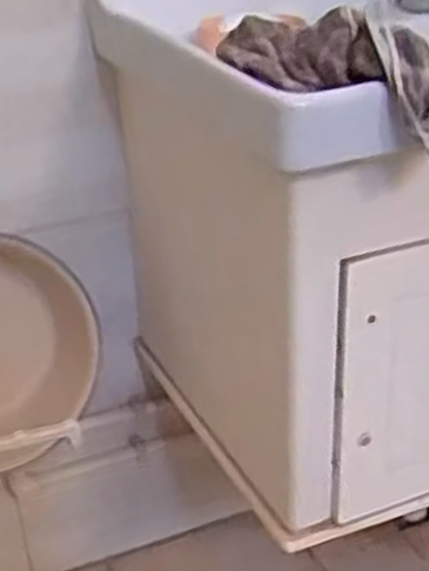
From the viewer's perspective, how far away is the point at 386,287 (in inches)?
32.90

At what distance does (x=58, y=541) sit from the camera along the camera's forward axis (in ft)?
4.43

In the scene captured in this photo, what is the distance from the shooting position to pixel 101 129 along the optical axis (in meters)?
1.14

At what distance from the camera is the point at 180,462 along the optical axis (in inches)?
53.78

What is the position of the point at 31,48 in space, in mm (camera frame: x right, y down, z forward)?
(-208, -267, 1060)

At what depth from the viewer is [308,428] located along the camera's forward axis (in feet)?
2.91

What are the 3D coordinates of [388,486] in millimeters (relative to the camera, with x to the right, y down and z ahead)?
(182, 212, 958)

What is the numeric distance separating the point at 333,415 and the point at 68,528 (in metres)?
0.62

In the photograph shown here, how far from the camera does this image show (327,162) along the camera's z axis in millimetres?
736

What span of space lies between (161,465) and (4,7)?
0.68 metres

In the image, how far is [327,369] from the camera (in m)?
0.86

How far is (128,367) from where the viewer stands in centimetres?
132.3

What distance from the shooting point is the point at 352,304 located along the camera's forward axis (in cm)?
83.4

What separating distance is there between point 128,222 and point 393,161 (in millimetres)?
496

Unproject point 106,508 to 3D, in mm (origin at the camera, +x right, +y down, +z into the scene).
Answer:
(-162, 335, 1357)
